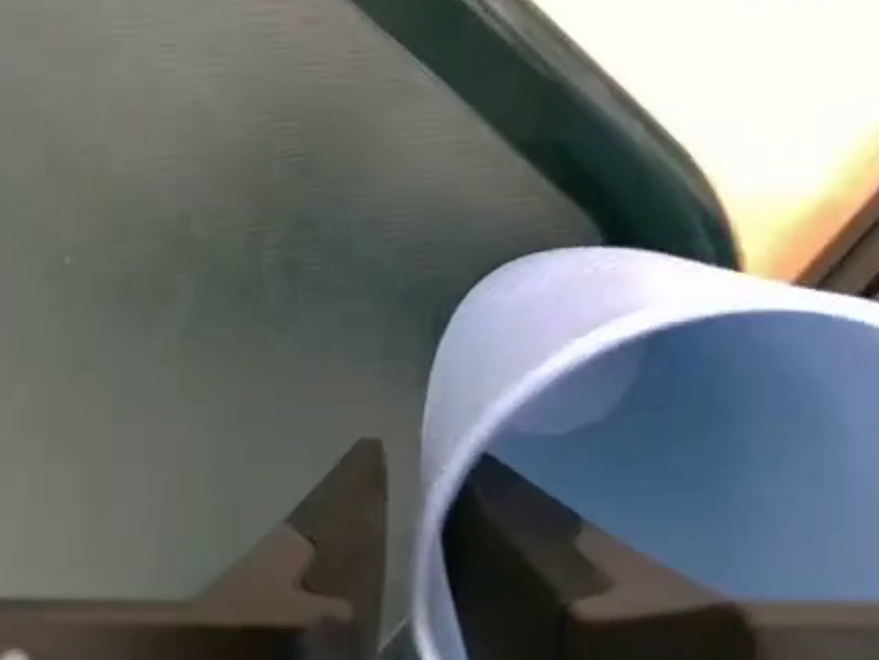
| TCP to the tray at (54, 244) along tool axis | 0.069 m |
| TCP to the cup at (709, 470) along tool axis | 0.027 m |
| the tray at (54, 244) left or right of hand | left |
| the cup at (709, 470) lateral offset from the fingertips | 0.068 m to the right |
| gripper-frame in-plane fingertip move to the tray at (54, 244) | 0.083 m to the left and 0.021 m up |
